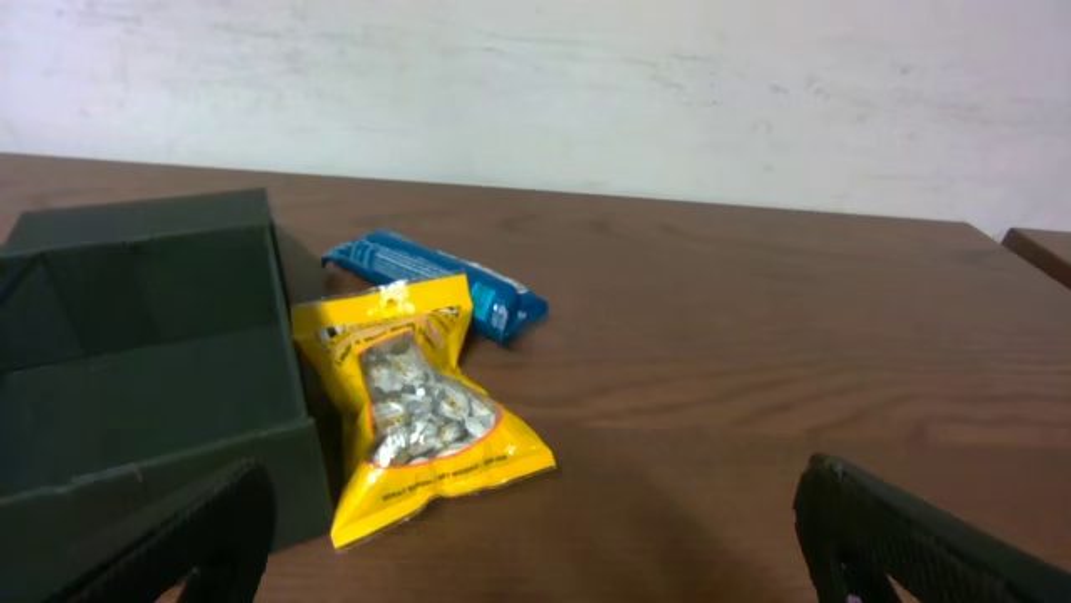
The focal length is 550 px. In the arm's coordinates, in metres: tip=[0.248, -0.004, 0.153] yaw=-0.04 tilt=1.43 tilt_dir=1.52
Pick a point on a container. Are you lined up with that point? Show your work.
Container: pixel (143, 377)
Going straight down, the gripper lands: below the picture
Error right in the picture ≈ -0.231 m
Error up in the picture ≈ 0.190 m
Picture right, in the arm's axes = (cos(yaw), sin(yaw)) = (cos(-0.04), sin(-0.04)) = (0.999, -0.040)
Picture up, in the arm's axes = (-sin(yaw), cos(yaw)) = (0.040, 0.999)
Move = error right · picture right + error up · picture up = -0.231 · (0.999, -0.040) + 0.190 · (0.040, 0.999) = (-0.223, 0.199) m
Target = tip + move = (0.248, -0.004) + (-0.223, 0.199) = (0.025, 0.195) m
Length of the move = √((-0.223)² + 0.199²) = 0.299 m
Lined up (within 0.02 m)? 0.299 ≥ 0.02, so no
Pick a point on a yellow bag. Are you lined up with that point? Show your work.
Yellow bag: pixel (419, 411)
Going straight down, the gripper lands: below the picture
Error right in the picture ≈ -0.052 m
Error up in the picture ≈ 0.144 m
Picture right, in the arm's axes = (cos(yaw), sin(yaw)) = (cos(-0.04), sin(-0.04)) = (0.999, -0.040)
Picture up, in the arm's axes = (-sin(yaw), cos(yaw)) = (0.040, 0.999)
Move = error right · picture right + error up · picture up = -0.052 · (0.999, -0.040) + 0.144 · (0.040, 0.999) = (-0.046, 0.146) m
Target = tip + move = (0.248, -0.004) + (-0.046, 0.146) = (0.202, 0.142) m
Length of the move = √((-0.046)² + 0.146²) = 0.153 m
Lined up (within 0.02 m)? 0.153 ≥ 0.02, so no
